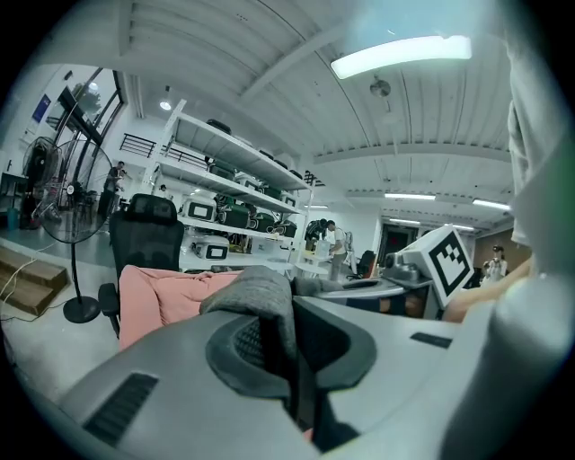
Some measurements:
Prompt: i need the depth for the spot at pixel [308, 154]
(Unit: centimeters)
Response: Looks like 268.2cm.

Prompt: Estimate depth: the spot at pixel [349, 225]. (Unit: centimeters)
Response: 491.2cm, roughly.

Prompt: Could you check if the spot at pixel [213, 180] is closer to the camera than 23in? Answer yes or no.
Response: No

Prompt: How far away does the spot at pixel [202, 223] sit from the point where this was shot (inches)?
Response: Estimated at 42.6in.

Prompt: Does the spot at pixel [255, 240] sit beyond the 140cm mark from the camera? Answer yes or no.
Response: Yes

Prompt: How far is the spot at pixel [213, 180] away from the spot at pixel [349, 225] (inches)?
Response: I get 192.4in.

